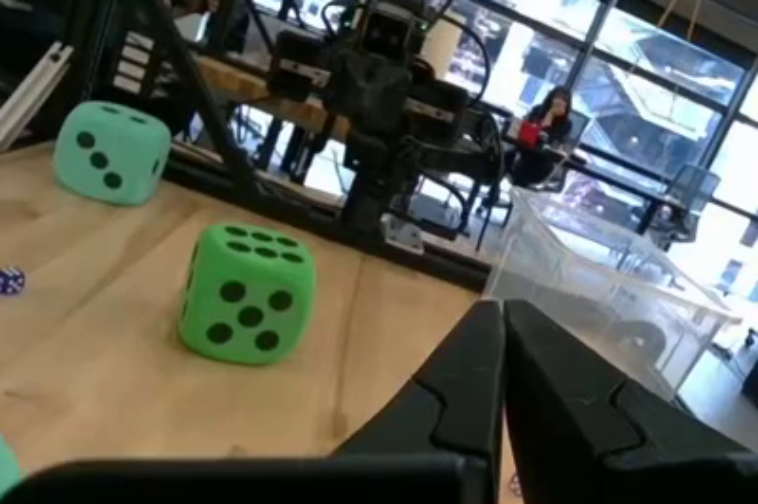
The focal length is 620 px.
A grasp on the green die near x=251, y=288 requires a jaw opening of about 3.2 in.
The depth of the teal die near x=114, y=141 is 22.8 in.
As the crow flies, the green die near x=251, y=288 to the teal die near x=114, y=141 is 10.8 in.
